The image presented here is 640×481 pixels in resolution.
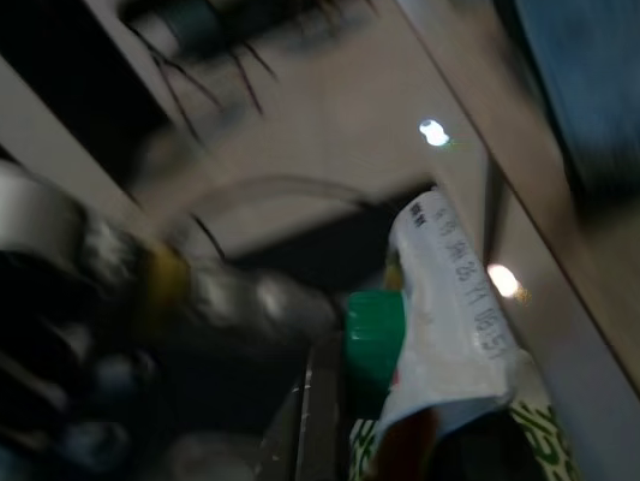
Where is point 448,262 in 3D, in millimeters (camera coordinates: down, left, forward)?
(4, -22, 82)

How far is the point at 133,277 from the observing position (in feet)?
0.937

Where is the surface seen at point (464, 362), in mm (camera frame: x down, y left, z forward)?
(17, -20, 67)

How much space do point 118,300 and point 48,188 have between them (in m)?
0.072

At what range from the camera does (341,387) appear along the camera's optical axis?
0.084 m

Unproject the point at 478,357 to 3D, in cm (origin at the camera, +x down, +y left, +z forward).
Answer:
(1.6, -2.2, 6.7)

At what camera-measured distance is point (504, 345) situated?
0.067m

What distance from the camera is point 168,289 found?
307 mm

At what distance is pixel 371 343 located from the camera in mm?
91

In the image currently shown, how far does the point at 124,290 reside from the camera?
281mm

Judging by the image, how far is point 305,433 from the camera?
0.074 meters

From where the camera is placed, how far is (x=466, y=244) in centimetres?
8.5

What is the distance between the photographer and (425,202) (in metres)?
0.099
